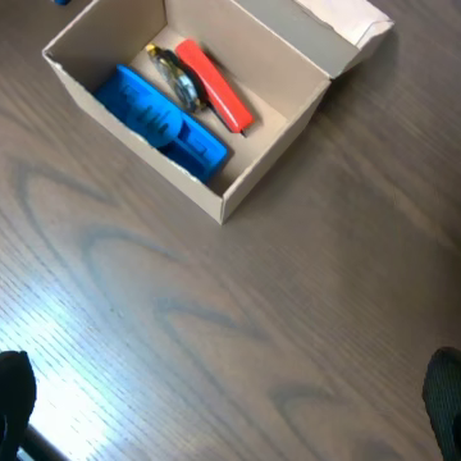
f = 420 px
> If the gripper were to line up with the box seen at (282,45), would it shift left or right? Tell me briefly.
Right, no doubt.
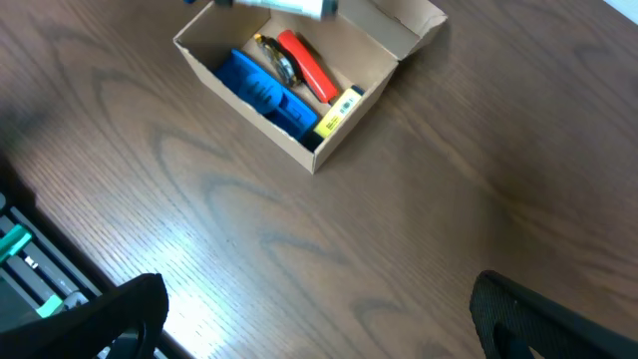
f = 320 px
> If the gripper were to line up with the box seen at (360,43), would it shift left or right? Tell me briefly.
Right, no doubt.
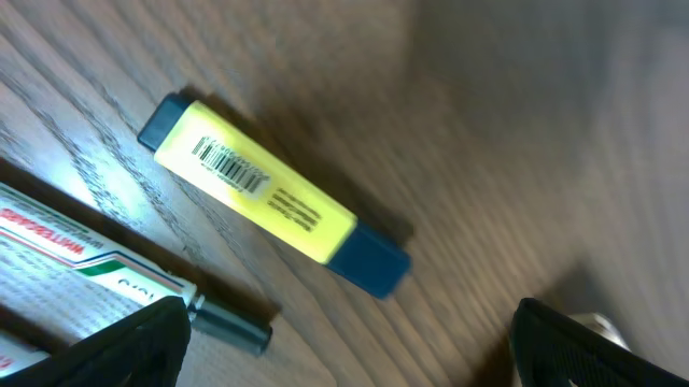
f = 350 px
> If the gripper were to line up with the yellow highlighter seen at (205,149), would it shift left or right? Tell me briefly.
Left, no doubt.
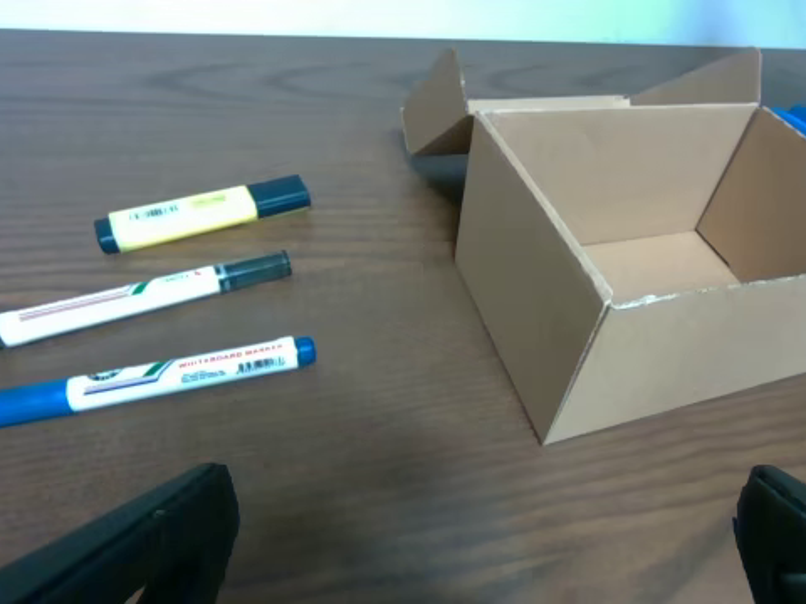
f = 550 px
> If the gripper were to line up with the blue marker seen at (73,395), would it shift left or right? Tell me briefly.
Left, no doubt.
